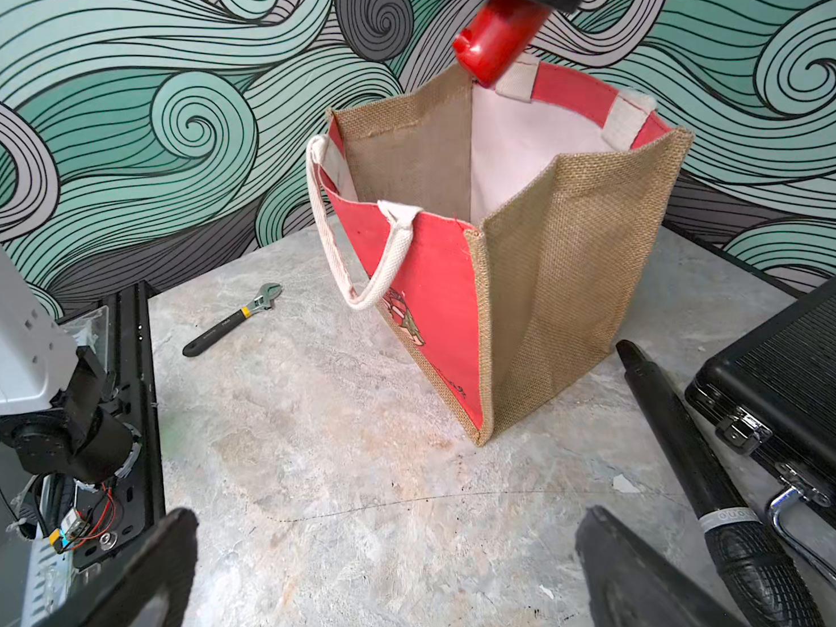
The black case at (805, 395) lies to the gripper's right.
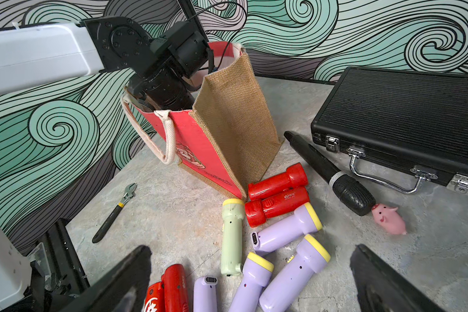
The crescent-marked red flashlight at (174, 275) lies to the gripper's left.
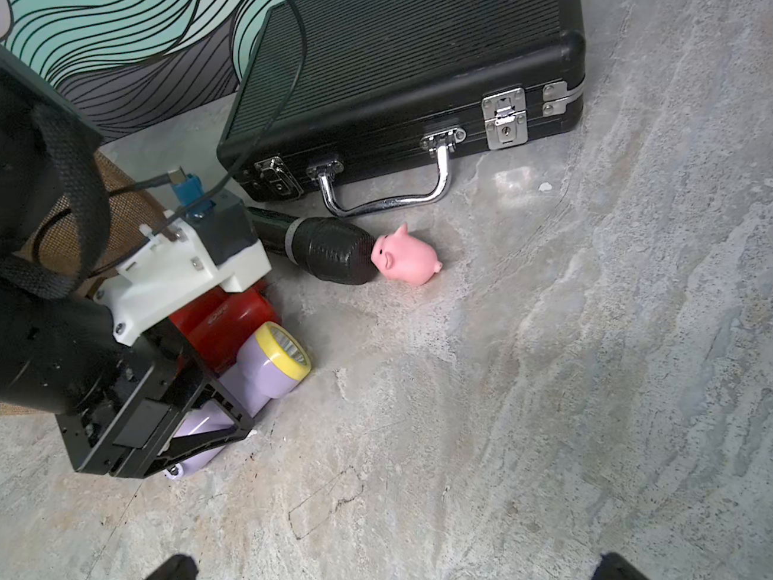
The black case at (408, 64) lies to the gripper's right.
